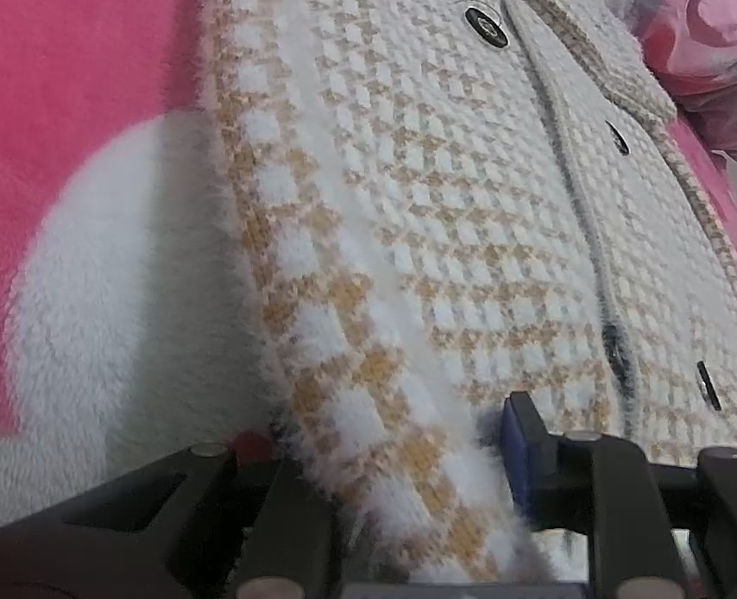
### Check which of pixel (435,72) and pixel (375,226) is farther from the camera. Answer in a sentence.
Of the two, pixel (435,72) and pixel (375,226), the farther is pixel (435,72).

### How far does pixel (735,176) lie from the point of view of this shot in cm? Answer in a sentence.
Pixel (735,176) is at a depth of 169.2 centimetres.

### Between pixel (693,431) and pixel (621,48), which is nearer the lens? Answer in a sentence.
Out of pixel (621,48) and pixel (693,431), closest to the camera is pixel (693,431).

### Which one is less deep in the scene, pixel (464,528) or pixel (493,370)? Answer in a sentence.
Of the two, pixel (464,528) and pixel (493,370), the one nearest the camera is pixel (464,528).

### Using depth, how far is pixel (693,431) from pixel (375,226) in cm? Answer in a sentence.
The actual distance between pixel (693,431) and pixel (375,226) is close to 16.0 centimetres.

